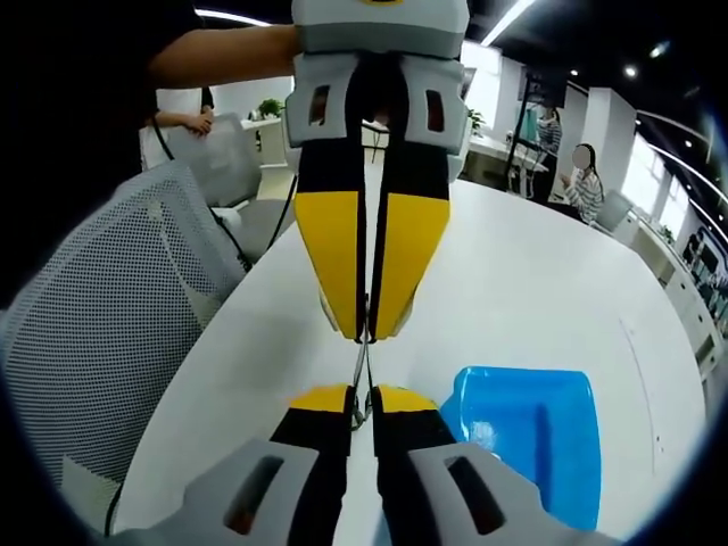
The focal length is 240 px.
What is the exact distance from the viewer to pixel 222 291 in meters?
0.241

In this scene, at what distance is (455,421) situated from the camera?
0.114 m

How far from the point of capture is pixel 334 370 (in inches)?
7.05

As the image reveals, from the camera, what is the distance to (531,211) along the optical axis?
50.4cm

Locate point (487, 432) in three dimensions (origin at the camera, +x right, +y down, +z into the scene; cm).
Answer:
(9.2, 11.6, 13.7)

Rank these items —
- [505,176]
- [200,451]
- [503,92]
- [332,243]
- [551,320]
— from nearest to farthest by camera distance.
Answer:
[332,243] < [200,451] < [551,320] < [505,176] < [503,92]

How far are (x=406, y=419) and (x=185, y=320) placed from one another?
235mm

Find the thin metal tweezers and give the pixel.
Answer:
(362,369)

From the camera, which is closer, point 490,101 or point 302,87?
point 302,87

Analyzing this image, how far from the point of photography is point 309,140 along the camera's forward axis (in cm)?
7.4

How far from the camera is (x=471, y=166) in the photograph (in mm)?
2543

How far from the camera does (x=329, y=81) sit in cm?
7.7

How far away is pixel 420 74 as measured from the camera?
0.251 feet

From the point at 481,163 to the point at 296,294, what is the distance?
9.382ft

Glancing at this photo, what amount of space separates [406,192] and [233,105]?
163.71 inches

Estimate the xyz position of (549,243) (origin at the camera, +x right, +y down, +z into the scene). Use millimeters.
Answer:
(371, -70, 378)

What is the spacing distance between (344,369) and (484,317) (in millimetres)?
152

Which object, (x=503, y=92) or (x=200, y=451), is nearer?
(x=200, y=451)
